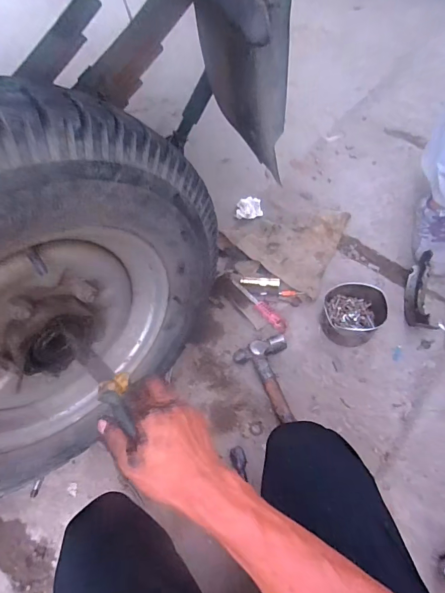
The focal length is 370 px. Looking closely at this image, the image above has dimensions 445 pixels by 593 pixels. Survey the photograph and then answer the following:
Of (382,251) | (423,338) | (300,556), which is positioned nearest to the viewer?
(300,556)

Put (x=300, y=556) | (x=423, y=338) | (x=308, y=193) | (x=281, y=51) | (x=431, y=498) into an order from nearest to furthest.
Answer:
1. (x=300, y=556)
2. (x=281, y=51)
3. (x=431, y=498)
4. (x=423, y=338)
5. (x=308, y=193)

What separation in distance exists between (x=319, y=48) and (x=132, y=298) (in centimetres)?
142.0

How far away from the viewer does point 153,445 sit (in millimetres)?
356

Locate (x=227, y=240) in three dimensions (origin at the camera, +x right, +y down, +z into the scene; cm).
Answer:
(1.3, -15.4, 102.7)

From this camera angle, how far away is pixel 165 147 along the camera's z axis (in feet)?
1.332

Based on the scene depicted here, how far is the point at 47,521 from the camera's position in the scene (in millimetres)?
756

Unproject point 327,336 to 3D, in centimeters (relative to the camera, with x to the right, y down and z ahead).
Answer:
(24.9, 9.3, 88.4)

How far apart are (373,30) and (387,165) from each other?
0.766 metres

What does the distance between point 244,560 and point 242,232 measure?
0.815 m

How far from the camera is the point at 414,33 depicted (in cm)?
146.0

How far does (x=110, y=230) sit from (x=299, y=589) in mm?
382

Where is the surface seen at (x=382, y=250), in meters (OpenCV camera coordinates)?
(0.426, -0.122, 0.992)

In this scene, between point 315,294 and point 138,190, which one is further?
point 315,294

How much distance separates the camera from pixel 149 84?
119.2cm

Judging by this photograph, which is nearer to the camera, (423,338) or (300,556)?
(300,556)

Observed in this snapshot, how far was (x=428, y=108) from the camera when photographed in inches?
48.52

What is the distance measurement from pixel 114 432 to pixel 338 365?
601 millimetres

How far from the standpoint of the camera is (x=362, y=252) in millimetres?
1001

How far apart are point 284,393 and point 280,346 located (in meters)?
0.105

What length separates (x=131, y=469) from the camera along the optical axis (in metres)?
0.355

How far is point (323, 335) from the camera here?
0.884 metres

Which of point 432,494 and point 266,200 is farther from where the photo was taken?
point 266,200
